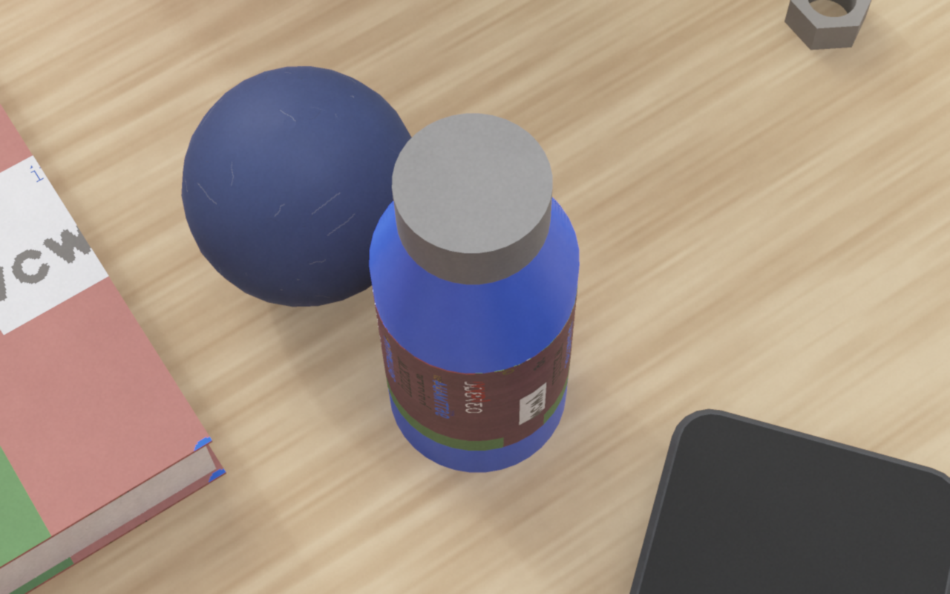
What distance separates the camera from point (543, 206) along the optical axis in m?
0.303

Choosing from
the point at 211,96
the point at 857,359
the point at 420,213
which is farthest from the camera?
the point at 211,96

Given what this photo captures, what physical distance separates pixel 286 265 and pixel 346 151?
2.9 cm

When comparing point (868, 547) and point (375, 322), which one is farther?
point (375, 322)

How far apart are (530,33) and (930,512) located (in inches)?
6.45

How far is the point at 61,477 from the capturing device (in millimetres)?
364

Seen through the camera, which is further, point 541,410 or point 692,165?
point 692,165

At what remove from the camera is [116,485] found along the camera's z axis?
1.190ft

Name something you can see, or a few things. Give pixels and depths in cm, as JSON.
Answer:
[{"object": "ball", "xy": [292, 183], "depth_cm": 35.9}]

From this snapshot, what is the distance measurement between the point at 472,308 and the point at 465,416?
1.78 inches

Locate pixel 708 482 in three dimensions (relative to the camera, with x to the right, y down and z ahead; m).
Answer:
(0.054, 0.043, 0.376)

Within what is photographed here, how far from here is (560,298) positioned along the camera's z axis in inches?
12.83

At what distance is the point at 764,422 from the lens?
38.4cm

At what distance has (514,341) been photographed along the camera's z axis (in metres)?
0.323

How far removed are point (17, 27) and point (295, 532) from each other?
16.4 centimetres

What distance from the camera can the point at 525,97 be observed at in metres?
0.431

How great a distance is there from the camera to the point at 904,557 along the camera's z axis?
14.48 inches

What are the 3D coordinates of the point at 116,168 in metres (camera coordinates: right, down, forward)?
(-0.093, -0.033, 0.424)
